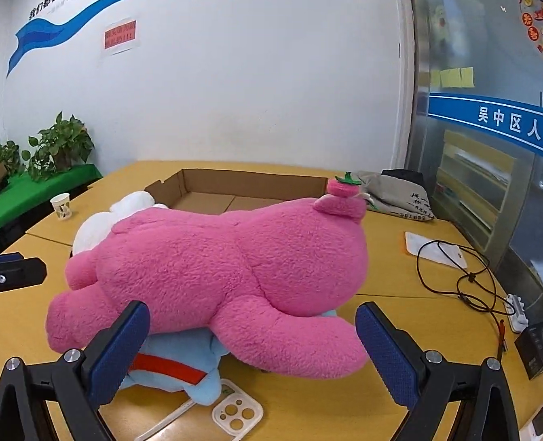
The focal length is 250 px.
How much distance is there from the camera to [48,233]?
1.599 feet

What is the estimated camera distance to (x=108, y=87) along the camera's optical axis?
0.934 metres

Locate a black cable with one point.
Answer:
(458,271)

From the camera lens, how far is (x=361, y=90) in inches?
34.74

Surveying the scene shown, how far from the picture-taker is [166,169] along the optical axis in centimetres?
97.4

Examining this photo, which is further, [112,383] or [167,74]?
[167,74]

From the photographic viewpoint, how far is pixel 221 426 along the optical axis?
199 millimetres

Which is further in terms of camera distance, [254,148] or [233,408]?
[254,148]

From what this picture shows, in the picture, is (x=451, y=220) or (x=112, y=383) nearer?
(x=112, y=383)

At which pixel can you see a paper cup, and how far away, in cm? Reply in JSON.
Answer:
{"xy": [63, 204], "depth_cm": 53.4}

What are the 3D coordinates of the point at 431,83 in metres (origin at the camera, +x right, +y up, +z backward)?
(0.635, 0.538, -0.715)

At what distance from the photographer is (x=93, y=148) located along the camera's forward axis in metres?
1.109

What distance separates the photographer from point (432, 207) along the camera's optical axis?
2.662 ft

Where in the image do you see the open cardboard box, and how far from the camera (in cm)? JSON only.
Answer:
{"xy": [251, 181], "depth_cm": 70.6}

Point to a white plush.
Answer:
(99, 226)

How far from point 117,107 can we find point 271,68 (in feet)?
2.573

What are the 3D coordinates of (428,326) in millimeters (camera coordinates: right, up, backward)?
(272, -174, -334)

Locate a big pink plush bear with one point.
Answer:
[216,271]

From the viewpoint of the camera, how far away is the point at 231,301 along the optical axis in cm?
17.7

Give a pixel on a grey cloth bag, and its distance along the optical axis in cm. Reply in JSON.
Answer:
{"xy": [393, 194], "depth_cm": 74.1}

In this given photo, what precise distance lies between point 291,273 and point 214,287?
0.058 meters

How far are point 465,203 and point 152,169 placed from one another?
1203 millimetres

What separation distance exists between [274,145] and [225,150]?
0.736 feet
